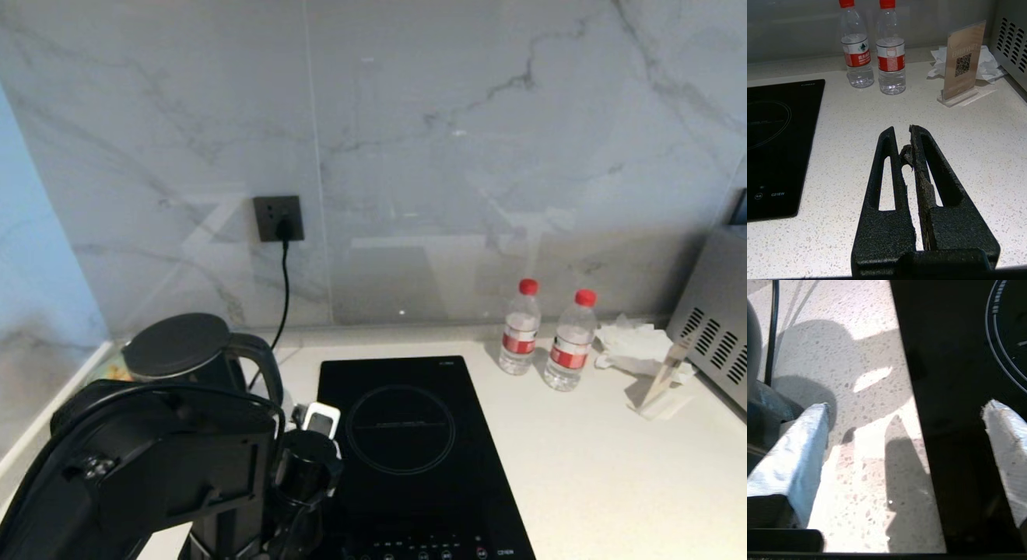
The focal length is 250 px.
Q1. closer one? the point at <991, 337> / the point at <955, 535>
Answer in a sentence.
A1. The closer one is the point at <955, 535>.

Q2. what depth is the point at <1022, 354> at
Tell me briefly.
A2. 19.4 cm or so.

Q3. I want the one farther from the camera, the point at <835, 317> or the point at <963, 353>. Answer in a sentence.
A3. The point at <835, 317> lies farther out.

Q4. quick q: the point at <932, 472> farther from cam than the point at <1001, 506>?
A4. yes

Q5. what's the real distance the point at <1001, 506> to the point at <1022, 354>
Tell me briefly.
A5. Just about 11.6 cm.

Q6. How far is the point at <955, 535> to the point at <963, 353>? Tell me briefly.
A6. About 14.2 cm, straight-line.

